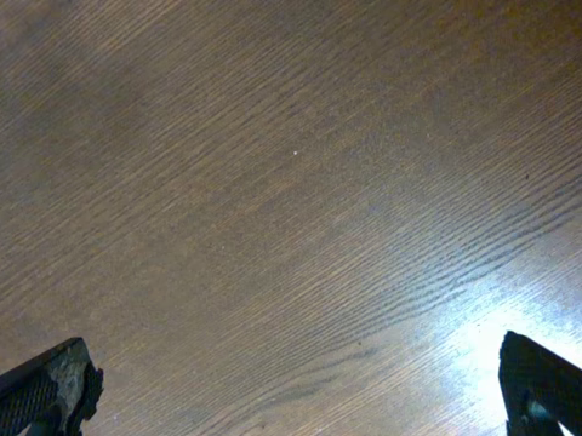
Estimate how far from the lens pixel column 258, row 384 is. Answer in centimetres.
28.2 centimeters.
Pixel column 366, row 165 — depth (centimetres)?
27.0 centimeters.
depth from camera for pixel column 26, row 50
Answer in centimetres.
25.6 centimeters.
camera to pixel column 49, row 27 distance pls
Answer in centimetres.
25.6 centimeters.
